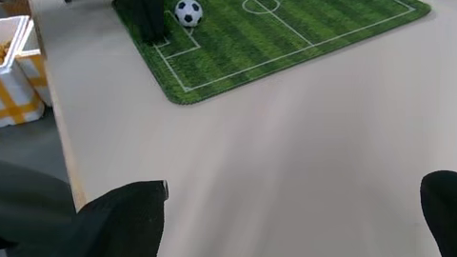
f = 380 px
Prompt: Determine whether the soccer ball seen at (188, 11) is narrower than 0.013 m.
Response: nope

